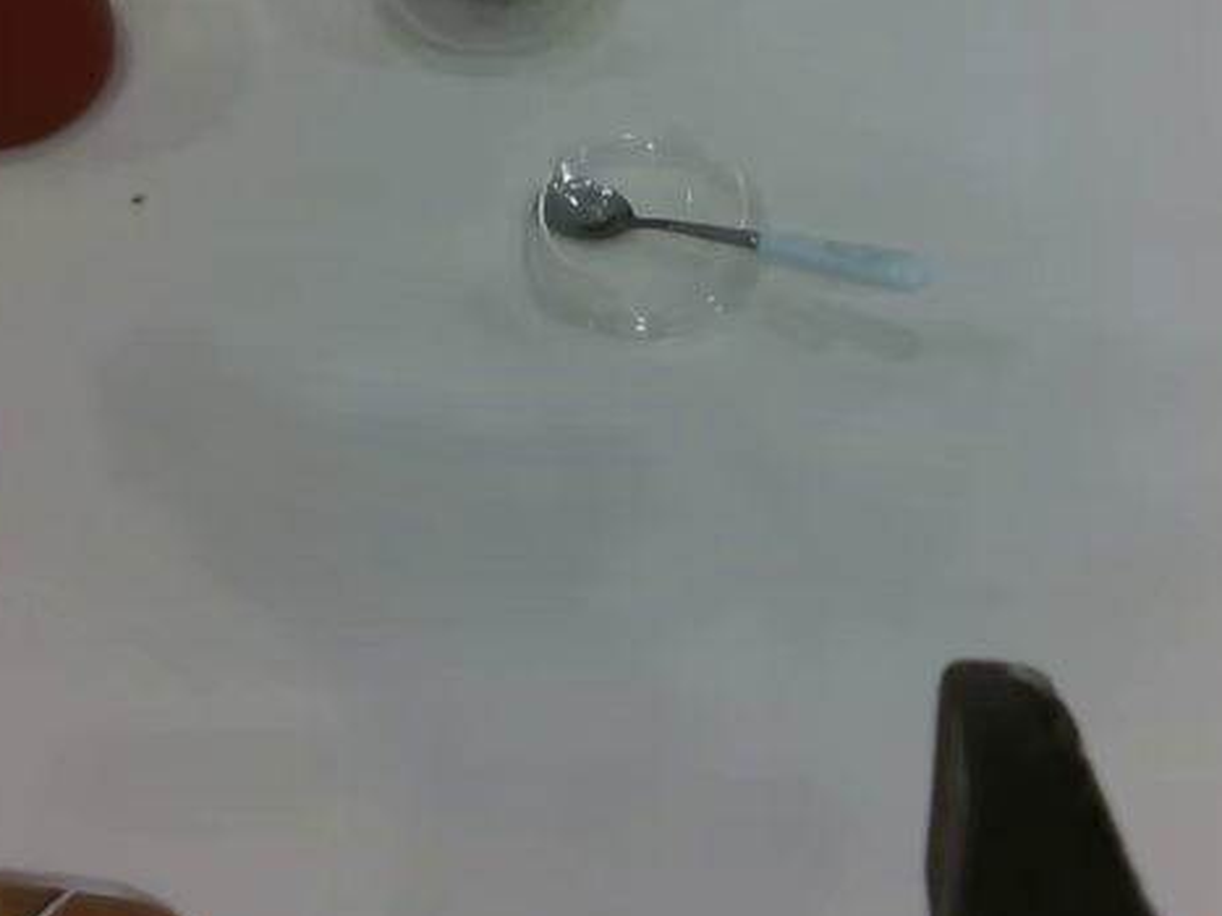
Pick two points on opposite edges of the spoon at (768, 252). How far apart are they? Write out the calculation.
Actual size ≈ 13.7 cm
Endpoints: (539, 199), (917, 287)
Size in pixels = √((917 - 539)² + (287 - 199)²) = 388 px
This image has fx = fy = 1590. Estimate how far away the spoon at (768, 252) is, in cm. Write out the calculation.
Depth = focal length × actual size / size in pixels = 1590 × 13.7 / 388 = 56.1 cm
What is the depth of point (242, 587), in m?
0.504
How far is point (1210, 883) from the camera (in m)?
0.447
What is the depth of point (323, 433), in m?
0.532
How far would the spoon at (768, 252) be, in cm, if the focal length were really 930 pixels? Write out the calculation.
Depth = focal length × actual size / size in pixels = 930 × 13.7 / 388 = 32.8 cm
